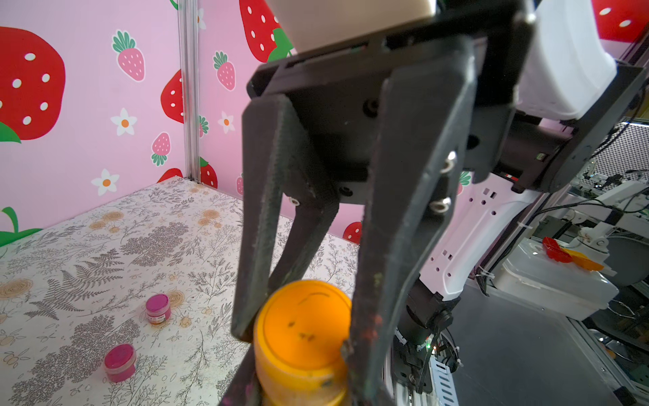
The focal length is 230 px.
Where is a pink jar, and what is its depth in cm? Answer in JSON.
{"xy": [120, 357], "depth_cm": 30.2}
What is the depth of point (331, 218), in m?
0.12
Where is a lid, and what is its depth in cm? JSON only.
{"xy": [528, 263], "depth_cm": 61.0}
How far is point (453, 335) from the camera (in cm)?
49.6
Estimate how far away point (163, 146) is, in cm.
68.7
